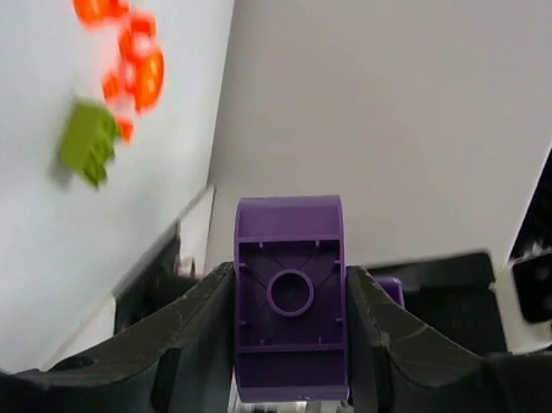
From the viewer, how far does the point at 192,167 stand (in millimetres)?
669

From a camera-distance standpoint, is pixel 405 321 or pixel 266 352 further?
pixel 266 352

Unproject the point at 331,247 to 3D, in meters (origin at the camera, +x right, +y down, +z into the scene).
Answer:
(0.017, 0.012, 0.142)

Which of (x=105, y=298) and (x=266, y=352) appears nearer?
(x=266, y=352)

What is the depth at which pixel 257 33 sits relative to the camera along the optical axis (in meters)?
0.746

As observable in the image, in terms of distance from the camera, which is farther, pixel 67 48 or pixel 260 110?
pixel 260 110

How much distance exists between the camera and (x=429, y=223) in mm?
815

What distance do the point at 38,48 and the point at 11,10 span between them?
0.029 metres

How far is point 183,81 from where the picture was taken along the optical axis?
1.775 feet

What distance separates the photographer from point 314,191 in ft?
2.678

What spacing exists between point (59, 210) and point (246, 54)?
19.76 inches

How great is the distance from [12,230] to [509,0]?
0.718 m

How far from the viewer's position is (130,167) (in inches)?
17.25

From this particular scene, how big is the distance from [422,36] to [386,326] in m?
0.717

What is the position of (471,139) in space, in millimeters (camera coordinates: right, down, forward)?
(320, -110, 763)

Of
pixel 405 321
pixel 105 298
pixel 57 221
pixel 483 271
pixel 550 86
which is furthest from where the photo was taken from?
pixel 550 86

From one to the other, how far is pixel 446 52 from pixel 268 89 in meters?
0.282

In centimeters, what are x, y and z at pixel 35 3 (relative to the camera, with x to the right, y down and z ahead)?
(-12.0, -10.2, 25.4)

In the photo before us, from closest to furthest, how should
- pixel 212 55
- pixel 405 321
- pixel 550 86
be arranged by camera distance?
pixel 405 321 → pixel 212 55 → pixel 550 86

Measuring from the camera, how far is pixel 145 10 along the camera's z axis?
1.293 feet

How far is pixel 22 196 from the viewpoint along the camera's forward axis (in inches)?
11.05

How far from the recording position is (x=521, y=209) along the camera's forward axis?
0.793 metres

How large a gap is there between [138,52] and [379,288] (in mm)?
324
